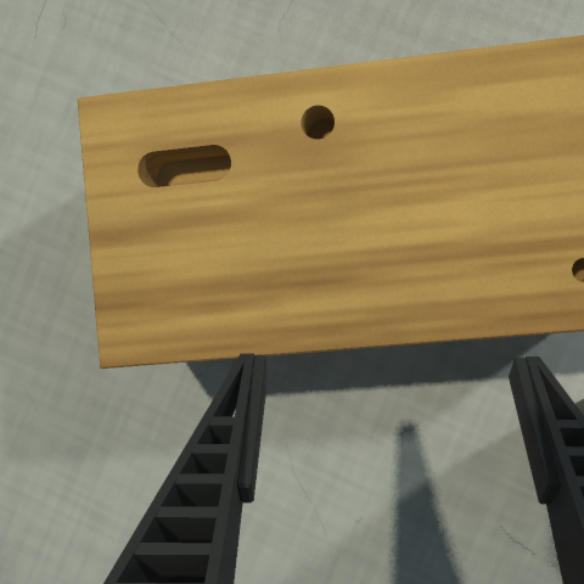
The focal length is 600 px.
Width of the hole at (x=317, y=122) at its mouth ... 0.9 cm
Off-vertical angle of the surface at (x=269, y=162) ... 90 degrees
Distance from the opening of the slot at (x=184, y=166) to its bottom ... 1.3 cm
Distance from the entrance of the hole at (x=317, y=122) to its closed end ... 1.2 cm
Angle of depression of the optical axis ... 79 degrees
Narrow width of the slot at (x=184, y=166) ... 1.0 cm
